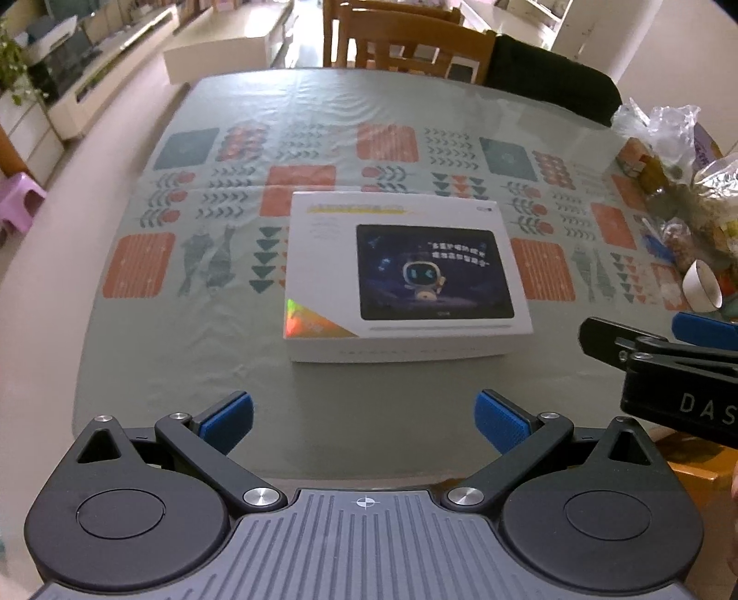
The flat white box @ [401, 273] — depth? 34.1 centimetres
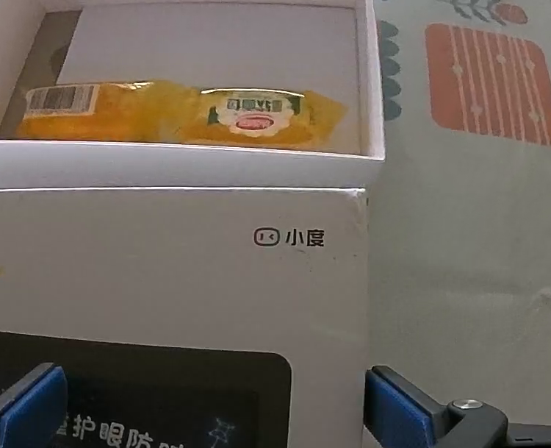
Pixel [295, 230] — depth? 14.1 centimetres
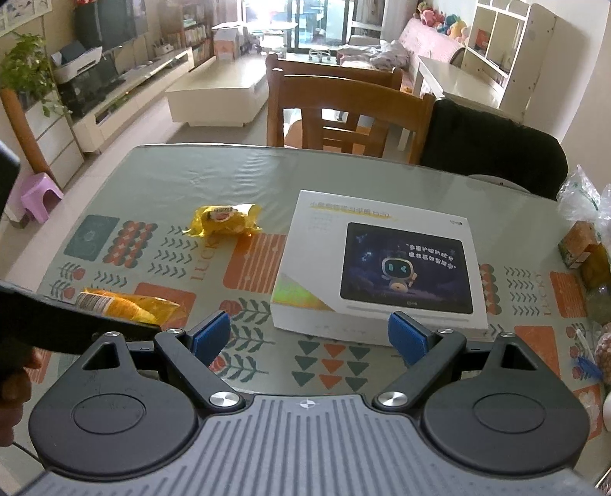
The white tablet box @ [379, 264] — depth? 32.5 centimetres
